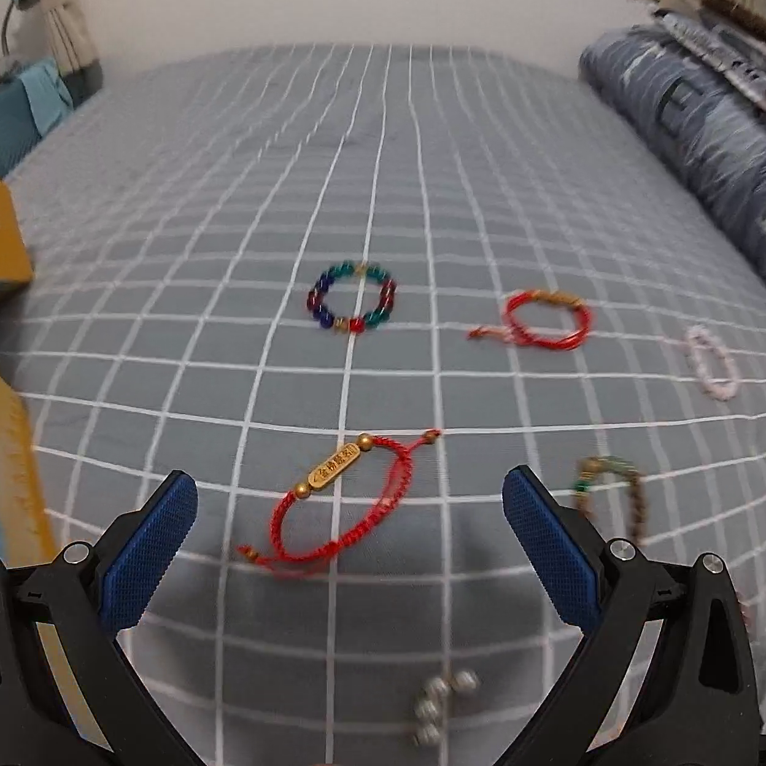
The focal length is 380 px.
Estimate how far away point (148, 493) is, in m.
0.166
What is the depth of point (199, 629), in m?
0.131
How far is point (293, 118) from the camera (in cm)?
49.2
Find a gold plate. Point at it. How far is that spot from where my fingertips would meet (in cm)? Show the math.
Where the fingertips would meet: pixel (349, 470), depth ~ 13.1 cm
Gold plate: pixel (347, 454), depth ~ 17.6 cm
Forward = object depth - fingertip depth = 17.6 - 13.1 = 4.5 cm
Right of the fingertips ~ -0.1 cm
Down from the fingertips ~ 0.4 cm
Straight-line distance = sqrt(forward**2 + right**2 + down**2) = sqrt(4.5**2 + (-0.1)**2 + 0.4**2) = 4.5 cm
